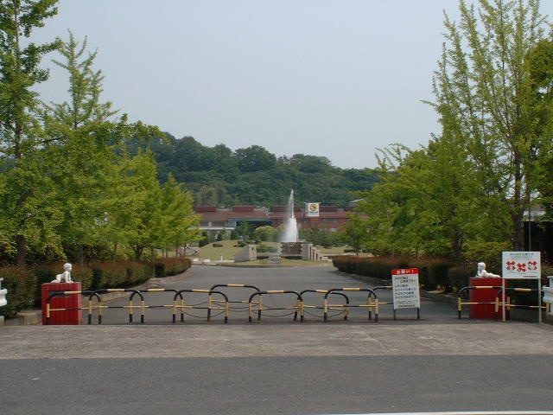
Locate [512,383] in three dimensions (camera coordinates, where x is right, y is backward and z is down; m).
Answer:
(2.82, -8.12, 2.10)

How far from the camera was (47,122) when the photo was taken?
17766mm

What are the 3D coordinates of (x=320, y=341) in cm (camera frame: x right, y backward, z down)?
(75, -1177, 231)

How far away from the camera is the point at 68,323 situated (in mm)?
15281

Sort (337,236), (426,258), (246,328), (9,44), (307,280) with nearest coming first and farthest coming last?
(246,328) < (9,44) < (426,258) < (307,280) < (337,236)

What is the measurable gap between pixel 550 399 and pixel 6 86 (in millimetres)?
14341

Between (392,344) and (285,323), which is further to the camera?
(285,323)

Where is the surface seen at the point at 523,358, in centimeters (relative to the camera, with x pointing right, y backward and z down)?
(359, -990, 219)

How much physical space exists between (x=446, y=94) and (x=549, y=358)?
34.7 ft

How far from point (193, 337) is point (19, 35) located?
34.7 feet

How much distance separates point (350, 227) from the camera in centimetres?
4381

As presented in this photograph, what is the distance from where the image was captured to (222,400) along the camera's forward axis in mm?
7281

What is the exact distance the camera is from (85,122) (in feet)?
71.8

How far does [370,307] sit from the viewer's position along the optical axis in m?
15.5

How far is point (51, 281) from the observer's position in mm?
16984

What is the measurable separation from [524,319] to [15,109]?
13175 millimetres

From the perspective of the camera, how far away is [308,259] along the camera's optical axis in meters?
68.2

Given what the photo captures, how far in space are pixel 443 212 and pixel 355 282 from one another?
42.5ft

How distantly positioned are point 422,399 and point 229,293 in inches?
778

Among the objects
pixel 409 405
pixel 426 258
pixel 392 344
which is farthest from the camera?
pixel 426 258

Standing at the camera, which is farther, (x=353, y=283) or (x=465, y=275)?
(x=353, y=283)

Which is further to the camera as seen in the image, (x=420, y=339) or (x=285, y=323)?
(x=285, y=323)

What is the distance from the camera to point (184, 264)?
45.7 meters
